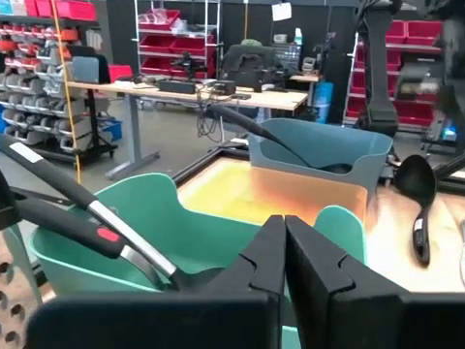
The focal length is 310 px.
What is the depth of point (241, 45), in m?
2.892
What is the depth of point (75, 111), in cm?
265.5
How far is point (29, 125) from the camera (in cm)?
282.0
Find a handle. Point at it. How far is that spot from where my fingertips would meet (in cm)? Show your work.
Where the fingertips would meet: at (285, 232), depth ≈ 11.0 cm
Handle: at (39, 212), depth ≈ 26.8 cm
Forward = object depth - fingertip depth = 26.8 - 11.0 = 15.8 cm
Right of the fingertips ≈ -19.8 cm
Down from the fingertips ≈ 1.1 cm
Total distance = sqrt(forward^2 + right^2 + down^2) = sqrt(15.8^2 + (-19.8)^2 + 1.1^2) = 25.4 cm
